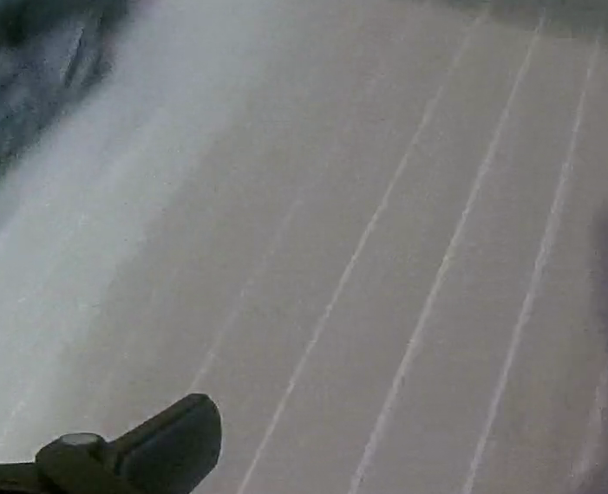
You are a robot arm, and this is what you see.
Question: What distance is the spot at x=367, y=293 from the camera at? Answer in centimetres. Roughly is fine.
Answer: 27

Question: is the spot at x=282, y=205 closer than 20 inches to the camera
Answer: Yep

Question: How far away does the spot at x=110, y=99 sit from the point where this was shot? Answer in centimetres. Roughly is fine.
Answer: 40

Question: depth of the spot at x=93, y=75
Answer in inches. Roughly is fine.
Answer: 16

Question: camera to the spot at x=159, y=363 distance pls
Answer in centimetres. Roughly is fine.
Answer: 27

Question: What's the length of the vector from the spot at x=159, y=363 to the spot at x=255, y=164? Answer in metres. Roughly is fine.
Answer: 0.12

